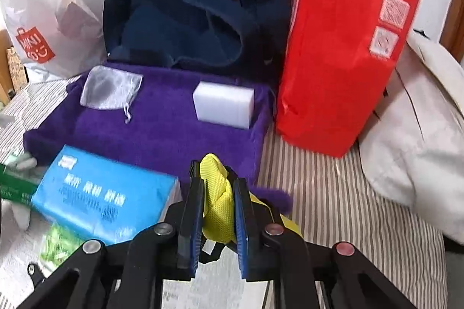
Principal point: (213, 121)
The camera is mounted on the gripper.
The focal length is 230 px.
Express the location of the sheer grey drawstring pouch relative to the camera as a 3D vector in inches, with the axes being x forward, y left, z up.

(15.3, 7.8, 2.6)

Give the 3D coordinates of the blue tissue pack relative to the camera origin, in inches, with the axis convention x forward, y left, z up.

(7.7, 4.2, -2.8)

